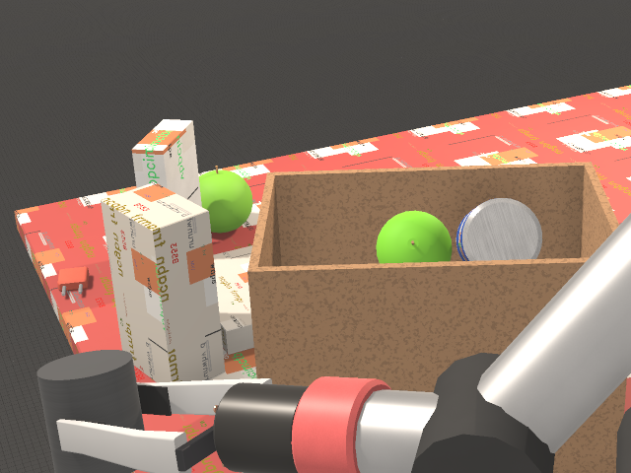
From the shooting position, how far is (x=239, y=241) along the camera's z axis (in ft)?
4.824

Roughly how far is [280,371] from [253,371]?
243mm

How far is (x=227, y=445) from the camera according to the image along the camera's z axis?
73.4 centimetres

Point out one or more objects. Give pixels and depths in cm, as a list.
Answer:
- can (499, 232): 96.7 cm
- mug (91, 399): 79.2 cm

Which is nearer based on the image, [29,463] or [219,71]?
[29,463]

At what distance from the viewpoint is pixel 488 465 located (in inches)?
24.76

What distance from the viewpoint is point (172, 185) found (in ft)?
4.385

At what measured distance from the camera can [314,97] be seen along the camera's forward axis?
384.0 centimetres

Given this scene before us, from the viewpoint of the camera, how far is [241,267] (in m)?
1.342

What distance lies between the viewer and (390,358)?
94.7 cm

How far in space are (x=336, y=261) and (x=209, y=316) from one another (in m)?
0.141

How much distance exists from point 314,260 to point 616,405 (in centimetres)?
32.2

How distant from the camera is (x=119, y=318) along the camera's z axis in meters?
1.209

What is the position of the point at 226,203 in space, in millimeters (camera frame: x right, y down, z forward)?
(-111, -41, 1451)

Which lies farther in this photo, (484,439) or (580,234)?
(580,234)

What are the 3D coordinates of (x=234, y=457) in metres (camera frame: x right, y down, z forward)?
(-0.051, 0.139, 0.736)

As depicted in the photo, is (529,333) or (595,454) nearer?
(529,333)

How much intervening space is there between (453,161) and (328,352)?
773 millimetres
